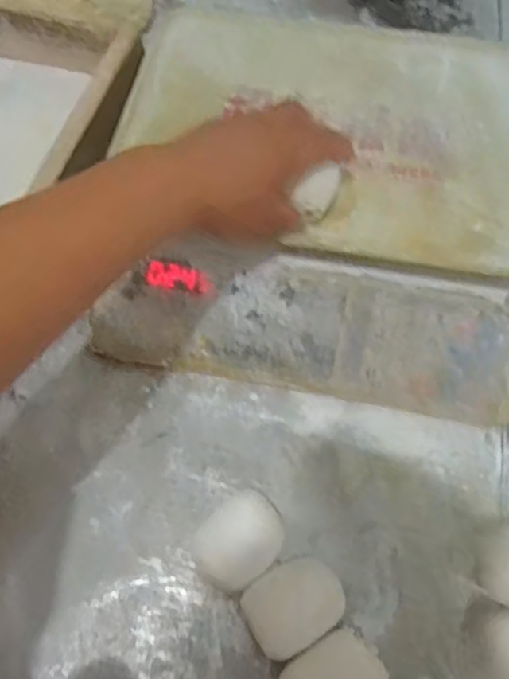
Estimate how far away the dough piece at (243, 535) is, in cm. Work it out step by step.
Edges: (203, 576), (274, 506)
True size ≈ 6.8 cm
Size in the image = √((274 - 203)² + (576 - 506)²) = 100 px
Focal length ≈ 620 px
Depth = focal length · true size / size in the image = 620 · 6.8 / 100 = 42.2 cm
